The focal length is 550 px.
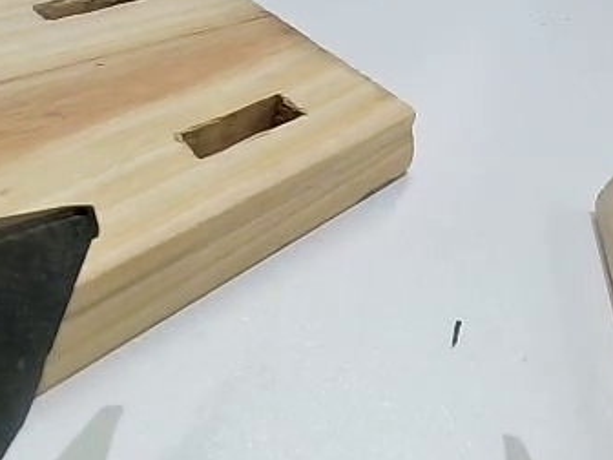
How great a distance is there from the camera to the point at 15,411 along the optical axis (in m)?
0.083

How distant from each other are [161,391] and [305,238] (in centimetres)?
5.7

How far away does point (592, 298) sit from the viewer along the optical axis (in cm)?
15.7

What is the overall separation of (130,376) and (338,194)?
7.3 cm

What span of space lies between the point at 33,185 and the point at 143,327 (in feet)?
0.145

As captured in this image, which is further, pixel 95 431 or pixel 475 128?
pixel 475 128

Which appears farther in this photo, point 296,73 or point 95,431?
point 296,73

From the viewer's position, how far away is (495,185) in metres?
0.186

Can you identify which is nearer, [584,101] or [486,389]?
[486,389]

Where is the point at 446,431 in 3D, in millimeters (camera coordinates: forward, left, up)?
(131, -33, -47)

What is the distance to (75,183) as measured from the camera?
145mm

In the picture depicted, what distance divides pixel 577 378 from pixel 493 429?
29 millimetres

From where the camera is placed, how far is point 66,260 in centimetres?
9.3

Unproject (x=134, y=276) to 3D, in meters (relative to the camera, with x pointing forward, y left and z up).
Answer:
(0.134, 0.039, -0.010)

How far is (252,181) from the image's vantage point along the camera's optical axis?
0.148 meters

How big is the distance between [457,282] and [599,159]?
88mm

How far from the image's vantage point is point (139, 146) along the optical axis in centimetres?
15.4

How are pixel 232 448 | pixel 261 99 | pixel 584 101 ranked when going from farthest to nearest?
pixel 584 101 > pixel 261 99 > pixel 232 448

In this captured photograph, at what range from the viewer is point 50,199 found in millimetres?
141

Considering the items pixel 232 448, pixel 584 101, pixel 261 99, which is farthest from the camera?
pixel 584 101

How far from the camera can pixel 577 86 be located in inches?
8.95

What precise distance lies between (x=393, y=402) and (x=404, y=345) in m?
0.015

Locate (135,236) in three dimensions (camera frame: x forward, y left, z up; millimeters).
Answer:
(135, 39, -1)
